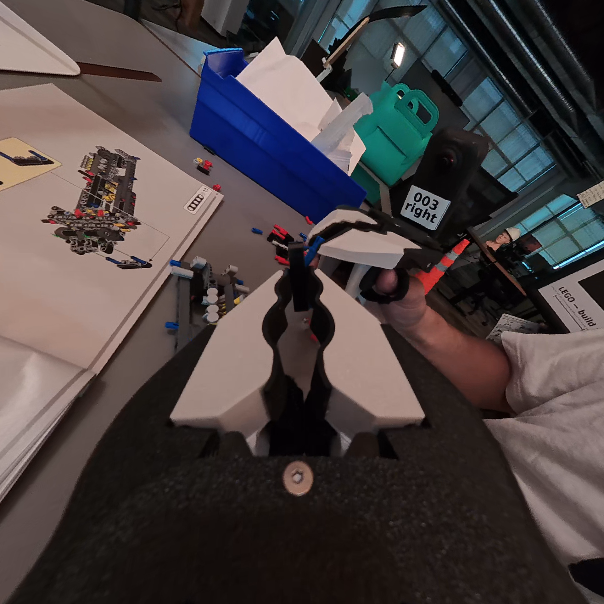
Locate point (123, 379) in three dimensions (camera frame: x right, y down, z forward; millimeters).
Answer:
(-113, 49, 161)

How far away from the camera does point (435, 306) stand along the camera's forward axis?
3.201m

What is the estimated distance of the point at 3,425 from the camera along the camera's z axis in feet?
0.376

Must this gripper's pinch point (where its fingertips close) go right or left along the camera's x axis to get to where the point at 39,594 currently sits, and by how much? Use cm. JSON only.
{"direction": "left", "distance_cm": 4.1}

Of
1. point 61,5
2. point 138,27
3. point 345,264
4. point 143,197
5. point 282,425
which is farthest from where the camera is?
point 138,27

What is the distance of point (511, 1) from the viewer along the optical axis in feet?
11.806

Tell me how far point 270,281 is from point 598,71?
19.960 ft

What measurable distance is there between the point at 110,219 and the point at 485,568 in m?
0.284

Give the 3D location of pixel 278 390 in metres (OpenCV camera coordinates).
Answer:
(-0.007, 0.026, 0.074)

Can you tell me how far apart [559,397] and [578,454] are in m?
0.079

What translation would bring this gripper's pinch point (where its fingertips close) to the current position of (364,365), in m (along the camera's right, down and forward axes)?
(0.020, 0.034, -0.073)

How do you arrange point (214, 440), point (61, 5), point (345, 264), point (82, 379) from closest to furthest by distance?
point (214, 440)
point (82, 379)
point (345, 264)
point (61, 5)

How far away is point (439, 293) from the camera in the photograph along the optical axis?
362.4 cm

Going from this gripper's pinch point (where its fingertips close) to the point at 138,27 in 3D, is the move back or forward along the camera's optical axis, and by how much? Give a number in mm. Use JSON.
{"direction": "forward", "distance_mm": 338}

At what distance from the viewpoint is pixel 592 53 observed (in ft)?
10.956

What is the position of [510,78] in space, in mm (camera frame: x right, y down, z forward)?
(3883, -4158, 4721)

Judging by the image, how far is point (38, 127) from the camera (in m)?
0.225

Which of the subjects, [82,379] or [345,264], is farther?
[345,264]

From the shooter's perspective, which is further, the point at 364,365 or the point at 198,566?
the point at 364,365

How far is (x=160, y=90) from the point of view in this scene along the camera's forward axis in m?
0.405

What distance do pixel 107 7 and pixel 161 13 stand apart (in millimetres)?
1039

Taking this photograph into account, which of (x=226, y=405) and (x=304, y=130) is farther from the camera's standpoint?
(x=304, y=130)

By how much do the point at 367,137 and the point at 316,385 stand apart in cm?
121.0

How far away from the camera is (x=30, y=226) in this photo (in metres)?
0.175

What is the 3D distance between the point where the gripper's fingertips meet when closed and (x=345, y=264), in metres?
0.085

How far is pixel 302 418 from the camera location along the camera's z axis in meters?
0.216

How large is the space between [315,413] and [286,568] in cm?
19.1
